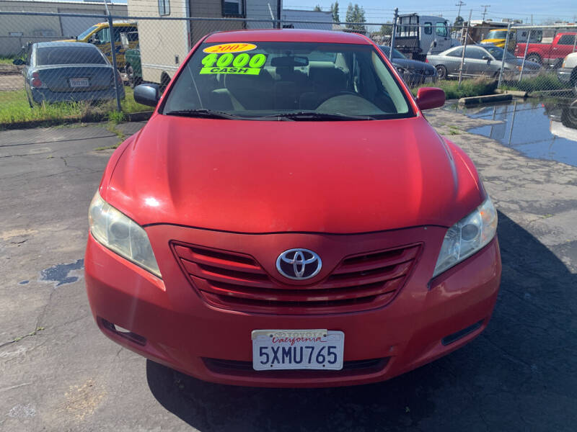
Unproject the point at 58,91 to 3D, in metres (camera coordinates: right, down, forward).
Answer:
(-4.31, -2.34, 8.62)

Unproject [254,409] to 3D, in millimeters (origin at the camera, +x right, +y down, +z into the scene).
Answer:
(-156, 881, 2094)

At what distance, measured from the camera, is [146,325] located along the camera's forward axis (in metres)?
1.82

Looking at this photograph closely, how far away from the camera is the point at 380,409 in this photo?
2.10 metres

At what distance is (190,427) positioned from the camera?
6.55 feet

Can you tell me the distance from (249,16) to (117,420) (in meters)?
10.1

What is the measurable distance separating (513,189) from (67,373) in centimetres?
473

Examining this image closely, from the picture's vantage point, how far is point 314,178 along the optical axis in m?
2.05

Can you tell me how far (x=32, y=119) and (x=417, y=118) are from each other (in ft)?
25.9

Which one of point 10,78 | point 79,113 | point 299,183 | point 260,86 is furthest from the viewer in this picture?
point 10,78

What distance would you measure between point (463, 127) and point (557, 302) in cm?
635

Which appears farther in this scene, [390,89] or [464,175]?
[390,89]

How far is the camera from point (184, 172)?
211 cm

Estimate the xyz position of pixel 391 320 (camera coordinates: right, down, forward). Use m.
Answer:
(0.39, 0.40, 1.74)

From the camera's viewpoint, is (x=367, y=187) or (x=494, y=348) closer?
(x=367, y=187)

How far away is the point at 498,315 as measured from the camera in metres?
2.81

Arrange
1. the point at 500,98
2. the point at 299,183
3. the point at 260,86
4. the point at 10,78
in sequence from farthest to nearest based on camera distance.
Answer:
the point at 10,78
the point at 500,98
the point at 260,86
the point at 299,183

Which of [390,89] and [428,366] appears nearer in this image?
[428,366]

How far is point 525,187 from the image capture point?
522 centimetres

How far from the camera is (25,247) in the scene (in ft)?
11.8

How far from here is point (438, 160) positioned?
229 cm

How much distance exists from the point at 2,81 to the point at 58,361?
60.8 ft

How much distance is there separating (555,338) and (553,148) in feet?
18.1
